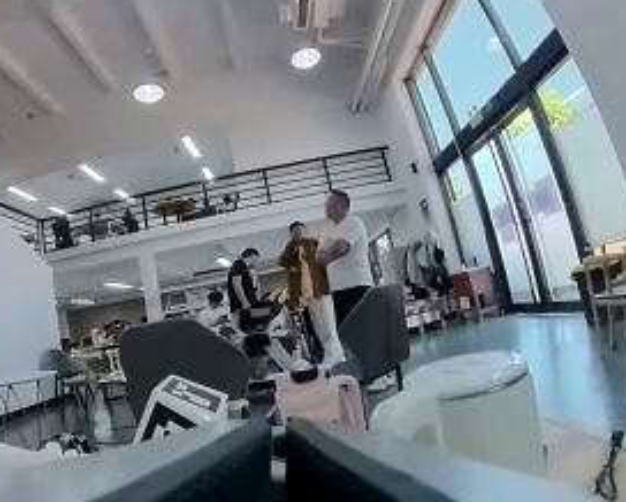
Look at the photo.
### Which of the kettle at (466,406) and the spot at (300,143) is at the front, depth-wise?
the kettle at (466,406)

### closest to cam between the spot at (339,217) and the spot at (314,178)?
the spot at (339,217)

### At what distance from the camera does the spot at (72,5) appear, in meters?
4.03 m

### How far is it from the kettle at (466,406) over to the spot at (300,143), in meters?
6.69 m

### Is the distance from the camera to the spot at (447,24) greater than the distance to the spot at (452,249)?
no

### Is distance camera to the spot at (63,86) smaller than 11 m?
yes

